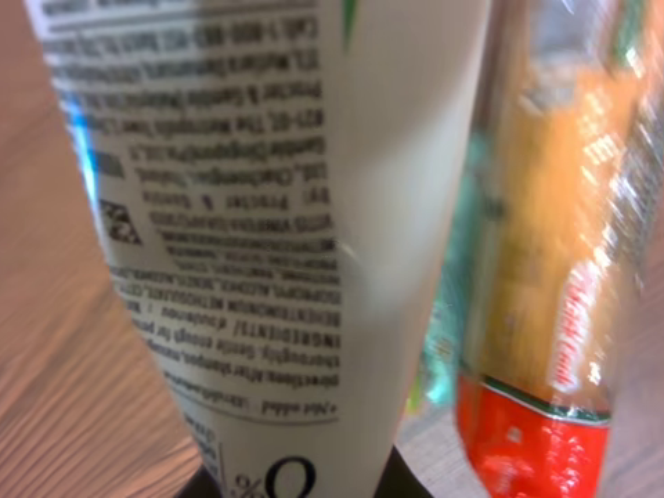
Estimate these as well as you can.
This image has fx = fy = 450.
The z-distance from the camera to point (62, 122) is 25.8 cm.
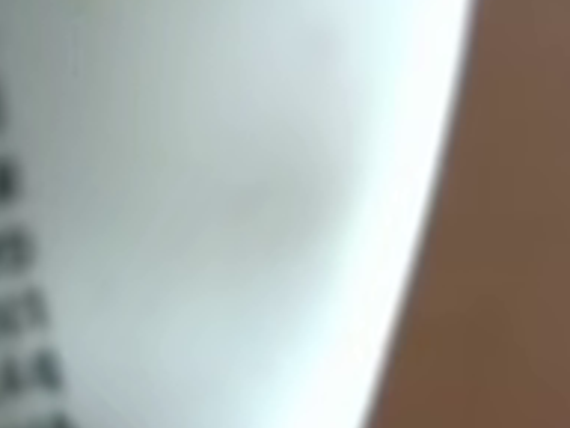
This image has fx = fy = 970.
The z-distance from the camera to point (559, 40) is 21.0 cm.
